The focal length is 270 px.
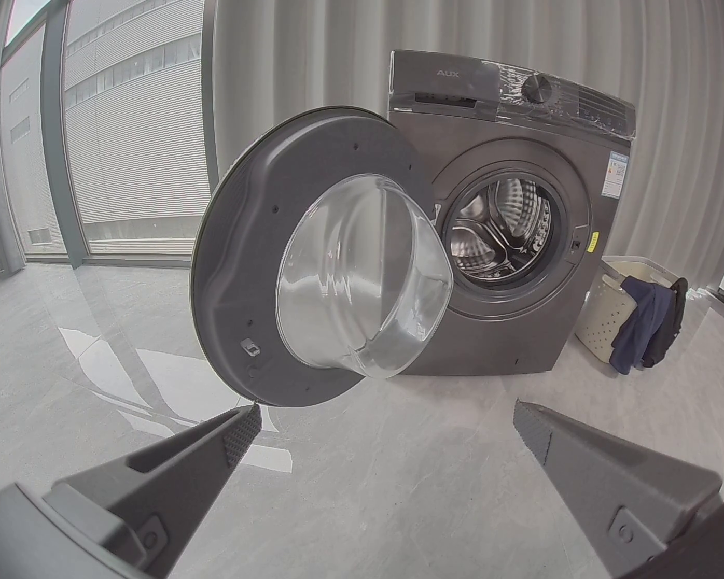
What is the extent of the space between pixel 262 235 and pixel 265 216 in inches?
0.73

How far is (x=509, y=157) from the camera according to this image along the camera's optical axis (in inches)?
18.92

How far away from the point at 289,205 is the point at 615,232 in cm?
164.4

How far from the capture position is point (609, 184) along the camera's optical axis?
460 millimetres

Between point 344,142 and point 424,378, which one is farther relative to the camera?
point 424,378

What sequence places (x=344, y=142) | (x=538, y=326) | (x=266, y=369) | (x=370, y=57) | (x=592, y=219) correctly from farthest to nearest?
(x=370, y=57) > (x=538, y=326) > (x=592, y=219) > (x=266, y=369) > (x=344, y=142)

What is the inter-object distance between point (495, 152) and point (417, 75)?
0.729ft

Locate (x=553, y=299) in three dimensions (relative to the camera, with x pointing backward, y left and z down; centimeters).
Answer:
(-63.1, -51.8, 3.5)

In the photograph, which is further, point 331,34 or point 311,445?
point 331,34

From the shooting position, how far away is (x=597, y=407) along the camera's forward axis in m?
0.635

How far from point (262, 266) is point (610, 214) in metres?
0.770

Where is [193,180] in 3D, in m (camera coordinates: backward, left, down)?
(-1.235, 0.899, -0.558)

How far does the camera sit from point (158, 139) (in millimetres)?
1119

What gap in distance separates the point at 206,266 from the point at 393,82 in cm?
45.7

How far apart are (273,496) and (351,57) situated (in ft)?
4.440

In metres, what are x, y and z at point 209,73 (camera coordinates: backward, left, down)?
(-0.868, 0.678, -0.910)

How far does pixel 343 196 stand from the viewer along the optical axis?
1.005ft

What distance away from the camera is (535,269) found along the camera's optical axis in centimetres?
63.9

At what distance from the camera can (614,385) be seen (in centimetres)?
69.3

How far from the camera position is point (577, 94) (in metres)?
0.376

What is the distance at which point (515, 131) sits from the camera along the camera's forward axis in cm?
44.2

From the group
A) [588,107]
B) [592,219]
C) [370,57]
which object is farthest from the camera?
[370,57]

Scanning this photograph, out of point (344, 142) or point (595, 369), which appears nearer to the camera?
point (344, 142)
